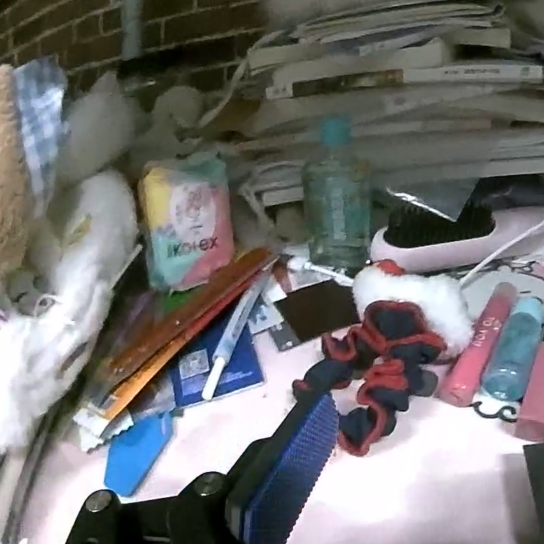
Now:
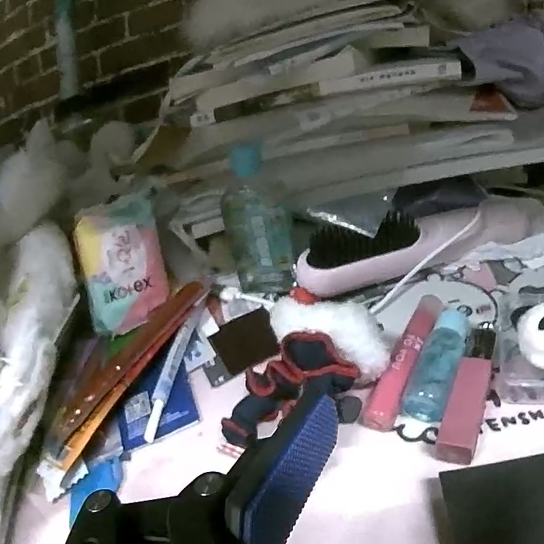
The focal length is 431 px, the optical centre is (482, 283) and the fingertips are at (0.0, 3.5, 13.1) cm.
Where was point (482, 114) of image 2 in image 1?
out of view
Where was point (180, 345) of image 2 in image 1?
[245, 307]
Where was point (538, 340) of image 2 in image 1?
out of view
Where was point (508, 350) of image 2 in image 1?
out of view
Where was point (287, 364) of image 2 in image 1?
[371, 331]
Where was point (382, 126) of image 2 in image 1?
[464, 118]
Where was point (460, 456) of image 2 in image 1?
[539, 433]
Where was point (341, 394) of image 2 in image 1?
[421, 366]
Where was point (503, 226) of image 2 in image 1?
out of view
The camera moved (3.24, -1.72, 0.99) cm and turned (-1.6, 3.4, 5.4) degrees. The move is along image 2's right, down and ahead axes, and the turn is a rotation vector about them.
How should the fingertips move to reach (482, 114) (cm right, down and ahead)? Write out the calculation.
In image 1: out of view, so can't triangulate
Depth: about 33.6 cm
Right of the camera: about 0.0 cm
Down from the camera: about -13.9 cm
From the fingertips = (right, down, depth) - fingertips = (0.0, -13.9, 33.6) - (0.0, 3.5, 13.1) = (0.0, -17.4, 20.5) cm
Would the fingertips close on that exact spot? no
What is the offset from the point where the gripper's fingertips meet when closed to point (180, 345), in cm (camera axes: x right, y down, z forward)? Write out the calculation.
In image 1: (245, 307)
Lens distortion: too large to triangulate
Depth: about 23.0 cm
Right of the camera: about -19.8 cm
Down from the camera: about 4.1 cm
From the fingertips = (right, down, depth) - fingertips = (-19.8, 4.1, 23.0) - (0.0, 3.5, 13.1) = (-19.8, 0.6, 9.9) cm
Would the fingertips close on that exact spot? no
